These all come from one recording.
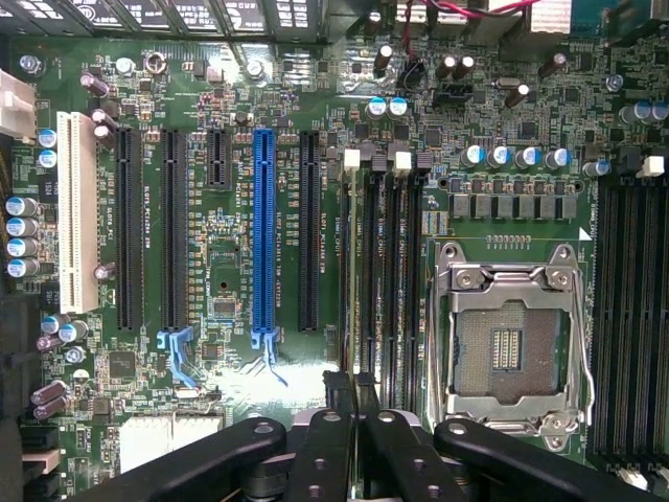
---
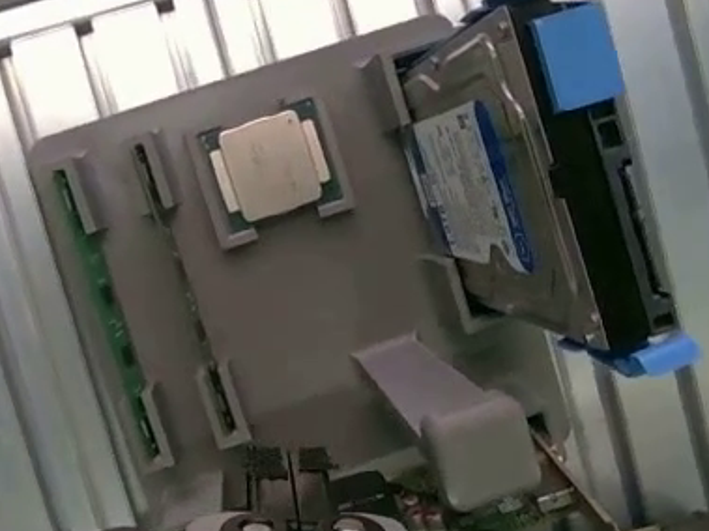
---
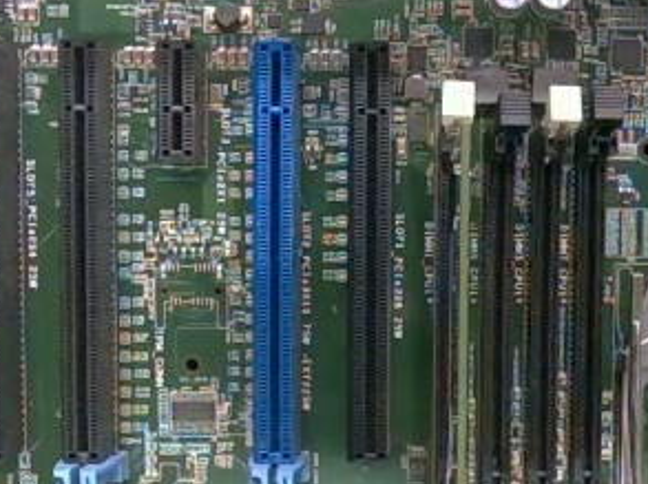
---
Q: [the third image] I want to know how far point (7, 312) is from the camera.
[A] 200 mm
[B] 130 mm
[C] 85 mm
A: A
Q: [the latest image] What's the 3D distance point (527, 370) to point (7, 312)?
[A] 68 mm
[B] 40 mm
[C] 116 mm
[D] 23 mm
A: C
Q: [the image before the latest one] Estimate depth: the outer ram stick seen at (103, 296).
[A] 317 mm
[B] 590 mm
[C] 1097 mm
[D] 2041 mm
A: A
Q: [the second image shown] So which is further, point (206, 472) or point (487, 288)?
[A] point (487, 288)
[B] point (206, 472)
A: B
